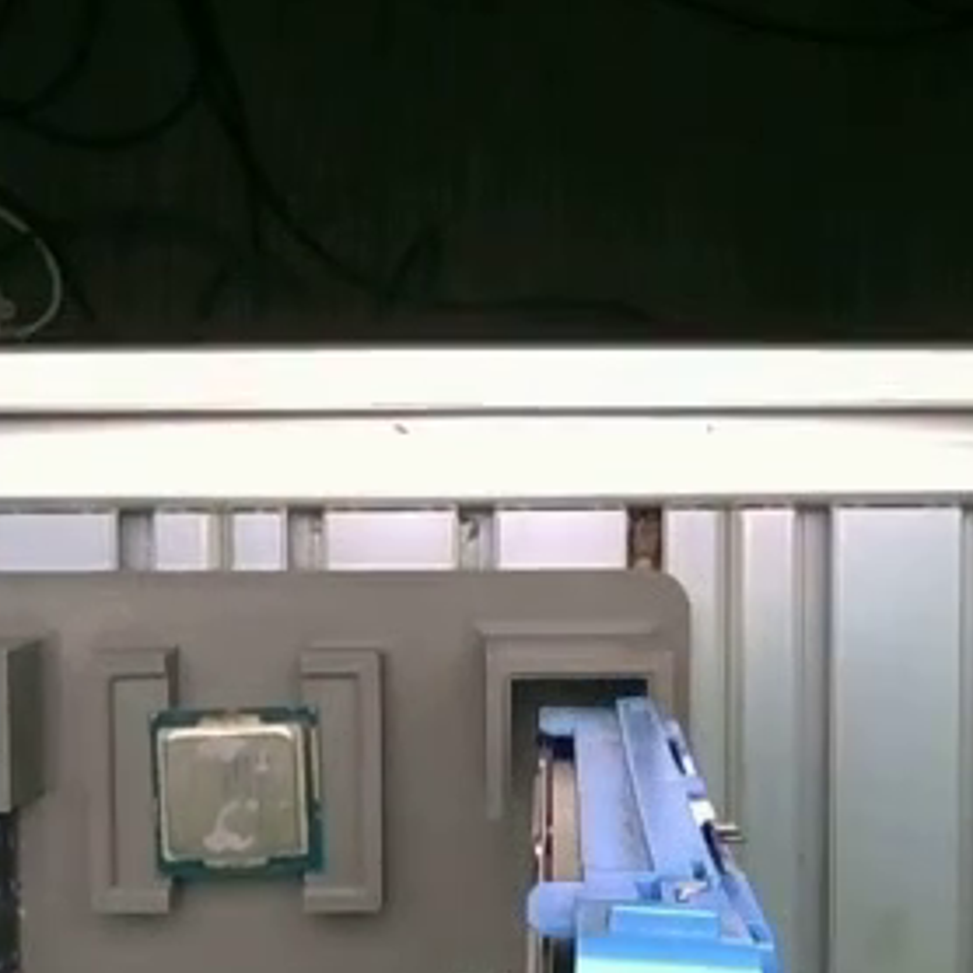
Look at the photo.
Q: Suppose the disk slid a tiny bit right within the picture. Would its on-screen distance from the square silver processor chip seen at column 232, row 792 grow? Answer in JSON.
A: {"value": "yes"}
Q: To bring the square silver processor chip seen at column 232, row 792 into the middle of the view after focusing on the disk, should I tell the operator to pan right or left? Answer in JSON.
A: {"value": "left"}
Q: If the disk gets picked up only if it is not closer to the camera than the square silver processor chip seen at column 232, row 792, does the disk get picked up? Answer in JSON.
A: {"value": "no"}
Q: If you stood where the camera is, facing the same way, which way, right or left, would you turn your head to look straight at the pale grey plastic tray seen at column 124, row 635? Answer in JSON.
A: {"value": "left"}
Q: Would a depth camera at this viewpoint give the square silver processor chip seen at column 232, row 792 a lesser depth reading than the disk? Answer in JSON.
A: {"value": "no"}
